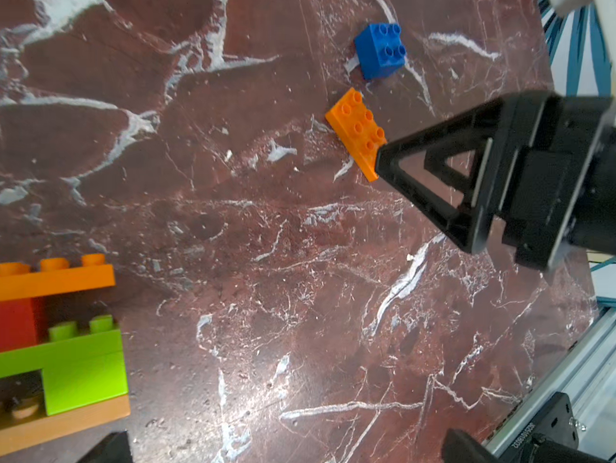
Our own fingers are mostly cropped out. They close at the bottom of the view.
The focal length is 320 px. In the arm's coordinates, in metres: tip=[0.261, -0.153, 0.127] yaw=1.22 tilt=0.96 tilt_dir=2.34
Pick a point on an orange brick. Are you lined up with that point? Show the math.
Orange brick: at (349, 117)
Going straight down, the gripper lands at: (178, 419)
Offset right in the picture ~ 0.102 m
Offset up in the picture ~ 0.214 m
Picture right, in the arm's axes = (cos(yaw), sin(yaw)) = (cos(1.22), sin(1.22)) = (0.344, 0.939)
Picture up, in the arm's axes = (-sin(yaw), cos(yaw)) = (-0.939, 0.344)
Move = offset right * picture right + offset up * picture up = 0.102 * (0.344, 0.939) + 0.214 * (-0.939, 0.344) = (-0.166, 0.169) m
Target = tip + move = (0.261, -0.153) + (-0.166, 0.169) = (0.095, 0.016) m
Length of the move = sqrt((-0.166)**2 + 0.169**2) = 0.237 m
Lined up (within 0.02 m)? 0.237 >= 0.02, so no
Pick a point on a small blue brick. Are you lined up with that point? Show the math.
Small blue brick: at (380, 51)
Going straight down, the gripper lands at: (178, 419)
Offset right in the picture ~ 0.118 m
Offset up in the picture ~ 0.267 m
Picture right, in the arm's axes = (cos(yaw), sin(yaw)) = (cos(1.22), sin(1.22)) = (0.344, 0.939)
Picture up, in the arm's axes = (-sin(yaw), cos(yaw)) = (-0.939, 0.344)
Move = offset right * picture right + offset up * picture up = 0.118 * (0.344, 0.939) + 0.267 * (-0.939, 0.344) = (-0.210, 0.203) m
Target = tip + move = (0.261, -0.153) + (-0.210, 0.203) = (0.051, 0.050) m
Length of the move = sqrt((-0.210)**2 + 0.203**2) = 0.292 m
Lined up (within 0.02 m)? 0.292 >= 0.02, so no
